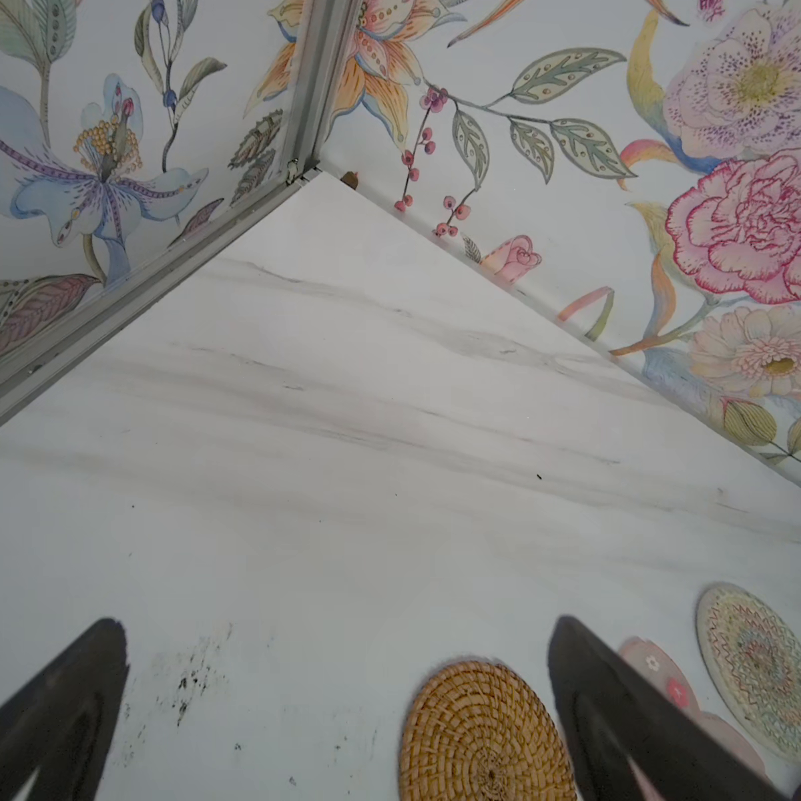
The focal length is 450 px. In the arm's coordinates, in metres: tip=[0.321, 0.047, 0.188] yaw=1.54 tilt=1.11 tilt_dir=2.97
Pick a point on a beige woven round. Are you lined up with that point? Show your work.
Beige woven round: at (484, 749)
Spot straight below the gripper: (237, 704)
Gap right in the image ≈ 0.139 m
Gap up in the image ≈ -0.020 m
Image right, in the arm's axes = (cos(yaw), sin(yaw)) = (cos(1.54), sin(1.54)) = (0.031, 1.000)
Image up, in the arm's axes = (-sin(yaw), cos(yaw)) = (-1.000, 0.031)
Move = gap right × image right + gap up × image up = 0.139 × (0.031, 1.000) + (-0.020) × (-1.000, 0.031) = (0.024, 0.138) m
Target = tip + move = (0.321, 0.047) + (0.024, 0.138) = (0.345, 0.185) m
Length of the move = √(0.024² + 0.138²) = 0.140 m
Lined up (within 0.02 m)? 0.140 ≥ 0.02, so no
